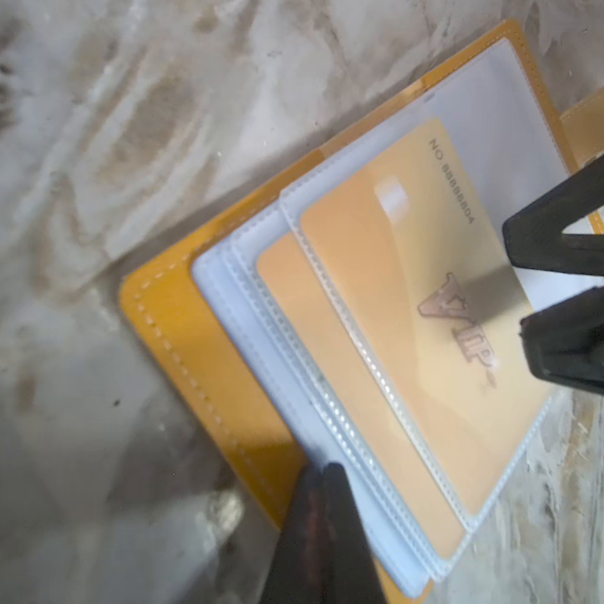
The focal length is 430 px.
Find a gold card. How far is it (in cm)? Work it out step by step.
Pixel: (402, 236)
Endpoints: (366, 165), (522, 440)
Size in pixels = √((522 − 366)² + (440 − 165)²) = 316 px
Physical size ≈ 8.6 cm
Depth = focal length × physical size / size in pixels = 430 × 8.6 / 316 = 11.7 cm
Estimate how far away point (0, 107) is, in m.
0.08
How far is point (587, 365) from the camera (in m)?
0.09
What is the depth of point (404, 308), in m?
0.11
